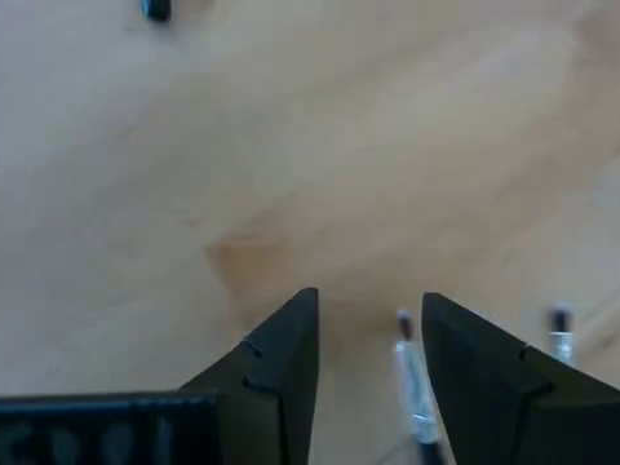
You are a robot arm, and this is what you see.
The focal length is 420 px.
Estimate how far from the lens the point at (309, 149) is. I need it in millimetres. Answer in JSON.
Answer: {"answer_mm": 116}
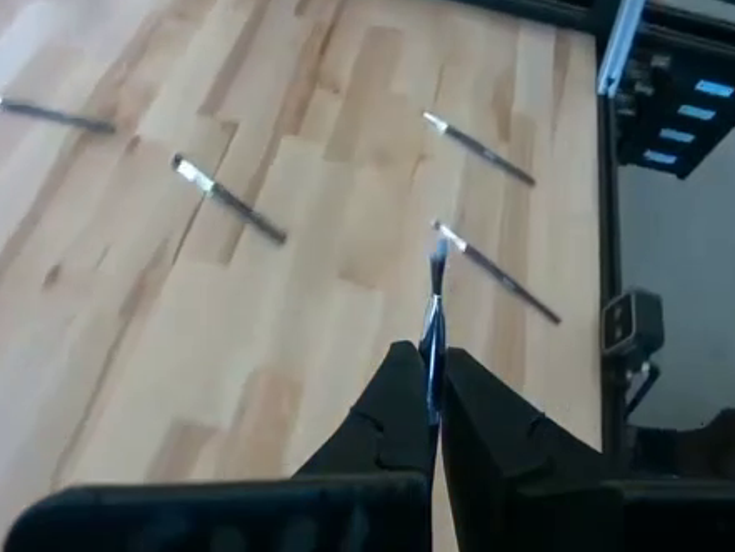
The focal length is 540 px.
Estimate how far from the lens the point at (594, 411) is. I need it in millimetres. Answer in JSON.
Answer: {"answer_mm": 420}
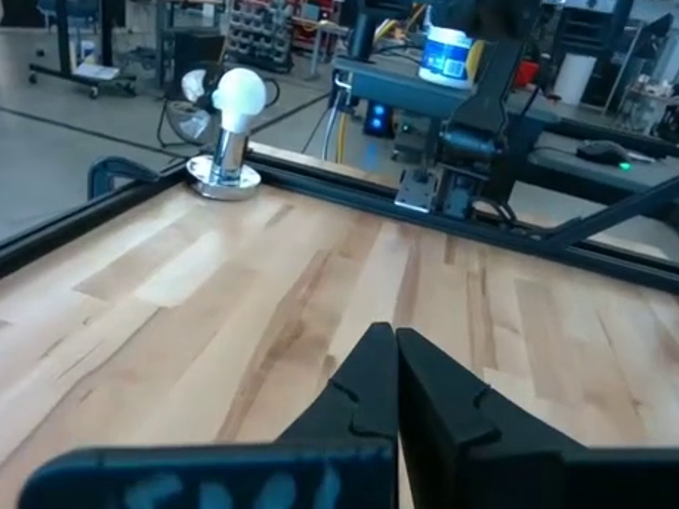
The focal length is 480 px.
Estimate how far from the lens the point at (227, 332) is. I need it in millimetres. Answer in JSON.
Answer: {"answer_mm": 390}
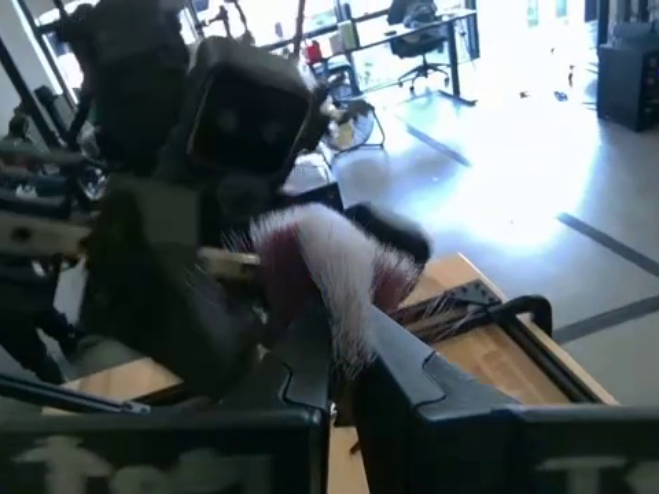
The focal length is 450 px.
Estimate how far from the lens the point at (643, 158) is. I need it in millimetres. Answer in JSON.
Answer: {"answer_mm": 2682}
